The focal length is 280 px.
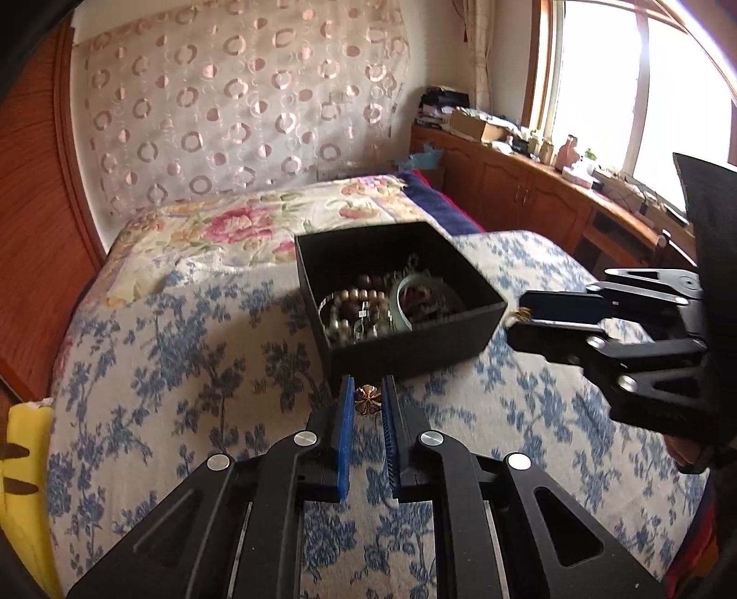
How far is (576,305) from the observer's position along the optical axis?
0.130 meters

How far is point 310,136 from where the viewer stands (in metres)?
1.662

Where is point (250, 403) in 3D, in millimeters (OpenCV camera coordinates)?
(-81, 62, 178)

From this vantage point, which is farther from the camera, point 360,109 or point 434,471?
point 360,109

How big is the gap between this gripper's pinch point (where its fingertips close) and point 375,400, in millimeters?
9

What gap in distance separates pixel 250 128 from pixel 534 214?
1.791m

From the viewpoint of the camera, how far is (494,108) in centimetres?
152.4

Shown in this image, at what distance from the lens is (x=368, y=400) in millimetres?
124

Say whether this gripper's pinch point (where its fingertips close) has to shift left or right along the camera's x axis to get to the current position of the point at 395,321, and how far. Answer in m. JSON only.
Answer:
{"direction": "right", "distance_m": 0.020}

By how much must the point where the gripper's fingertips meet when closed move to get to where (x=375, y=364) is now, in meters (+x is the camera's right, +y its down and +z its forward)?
(0.005, -0.004, 0.040)

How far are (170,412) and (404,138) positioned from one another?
229.7cm

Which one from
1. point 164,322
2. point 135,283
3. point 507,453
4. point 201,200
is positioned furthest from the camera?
point 201,200

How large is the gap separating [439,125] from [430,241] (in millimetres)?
1993

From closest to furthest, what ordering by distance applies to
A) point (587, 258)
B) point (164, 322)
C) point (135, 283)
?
point (164, 322) < point (135, 283) < point (587, 258)

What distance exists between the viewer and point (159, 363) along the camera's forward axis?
0.191 meters

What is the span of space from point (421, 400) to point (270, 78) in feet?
6.567

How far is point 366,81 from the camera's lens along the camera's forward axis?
1479 mm

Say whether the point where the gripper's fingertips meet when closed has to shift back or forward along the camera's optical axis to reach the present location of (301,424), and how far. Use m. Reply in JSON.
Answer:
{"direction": "forward", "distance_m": 0.041}

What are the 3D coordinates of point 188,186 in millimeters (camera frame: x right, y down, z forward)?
(-1229, -868, 1512)

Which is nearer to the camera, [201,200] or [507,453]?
[507,453]

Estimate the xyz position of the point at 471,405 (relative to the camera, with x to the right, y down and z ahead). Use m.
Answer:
(0.074, 0.066, 0.187)

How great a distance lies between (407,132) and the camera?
6.153ft

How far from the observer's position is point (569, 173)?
0.982 metres

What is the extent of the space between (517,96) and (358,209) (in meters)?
1.536

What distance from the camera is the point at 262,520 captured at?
4.7 centimetres

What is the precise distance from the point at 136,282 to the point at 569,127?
237.6 cm

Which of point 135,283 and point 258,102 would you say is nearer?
point 135,283
